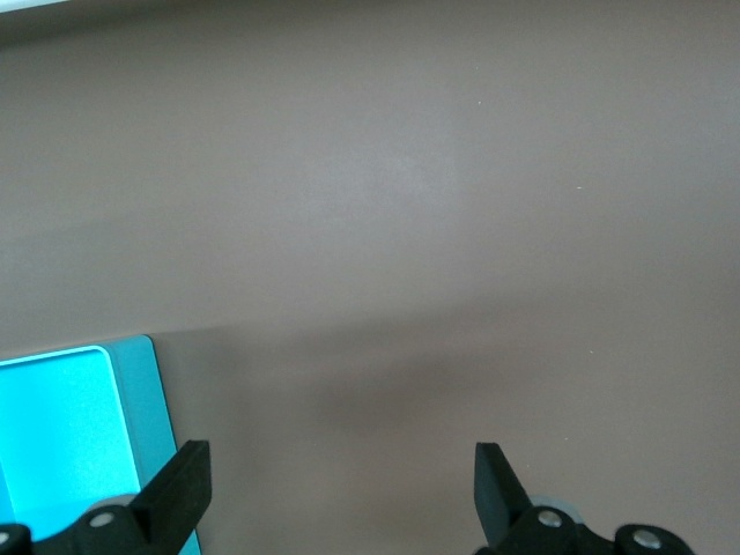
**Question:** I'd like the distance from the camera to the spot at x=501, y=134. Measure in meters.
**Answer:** 0.520

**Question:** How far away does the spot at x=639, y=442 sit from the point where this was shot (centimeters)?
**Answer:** 55.4

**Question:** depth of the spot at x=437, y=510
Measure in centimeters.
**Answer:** 56.5

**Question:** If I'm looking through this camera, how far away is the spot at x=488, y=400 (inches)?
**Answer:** 21.7

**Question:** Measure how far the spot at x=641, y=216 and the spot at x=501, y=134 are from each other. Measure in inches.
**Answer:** 7.6

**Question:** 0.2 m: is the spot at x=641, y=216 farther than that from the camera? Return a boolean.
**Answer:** True

